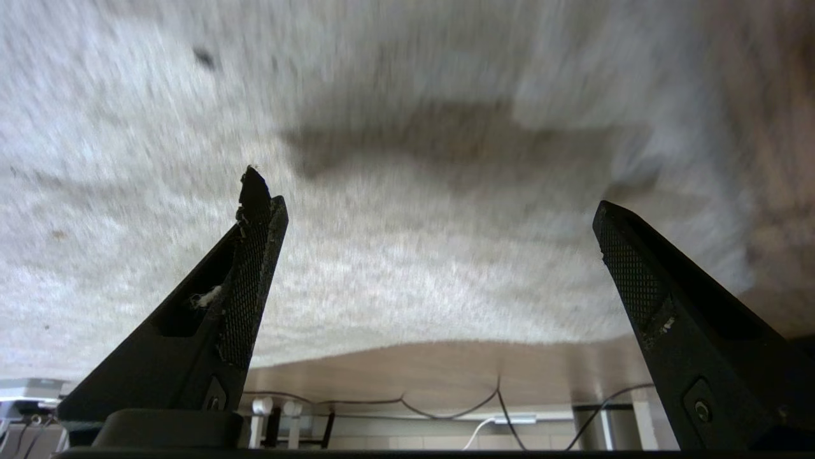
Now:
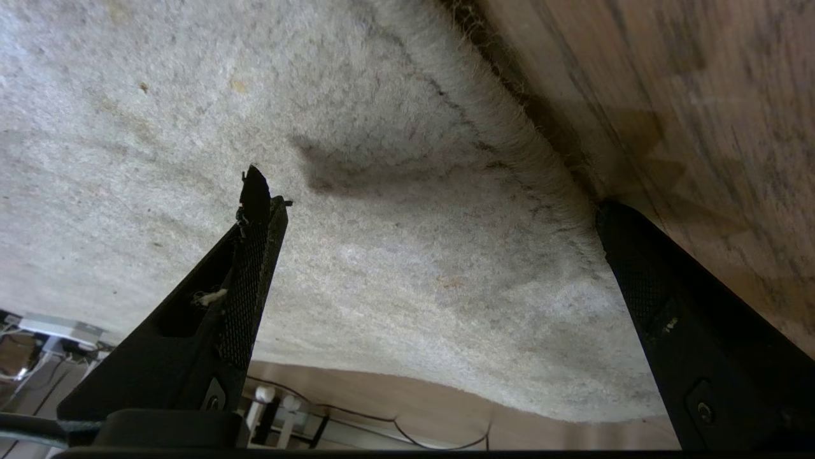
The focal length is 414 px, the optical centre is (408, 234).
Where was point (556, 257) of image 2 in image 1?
[607, 65]
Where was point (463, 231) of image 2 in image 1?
[470, 53]
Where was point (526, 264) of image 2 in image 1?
[561, 94]
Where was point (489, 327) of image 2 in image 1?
[507, 229]
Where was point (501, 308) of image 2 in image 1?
[524, 192]
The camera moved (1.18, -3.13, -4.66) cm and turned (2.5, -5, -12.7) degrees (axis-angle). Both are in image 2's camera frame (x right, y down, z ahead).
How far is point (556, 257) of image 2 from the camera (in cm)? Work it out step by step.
In image 1: (607, 65)
Lens distortion: small
Corrected for the turn = (607, 65) rotated by (-2.5, 5, 12.7) degrees = (682, 131)
Disparity in x = 682 - 556 = 126 px
Pixels from centre = 682 - 408 = 274 px
Depth = (focal length * move right - pixels from centre * move ahead) / disparity = (414 * 1.18 - 274 * (-4.66)) / 126 = (488.52 - (-1276.84)) / 126 = 1765.36 / 126 = 14.0 cm
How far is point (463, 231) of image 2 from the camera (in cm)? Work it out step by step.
In image 1: (470, 53)
Lens distortion: small
Corrected for the turn = (470, 53) rotated by (-2.5, 5, 12.7) degrees = (543, 92)
Disparity in y = 92 - 231 = -139 px
Pixels from centre = 92 - 234 = -142 px
Depth = (focal length * move down - pixels from centre * move ahead) / disparity = (414 * (-3.13) - (-142) * (-4.66)) / (-139) = (-1295.82 - 661.72) / (-139) = -1957.54 / (-139) = 14.1 cm
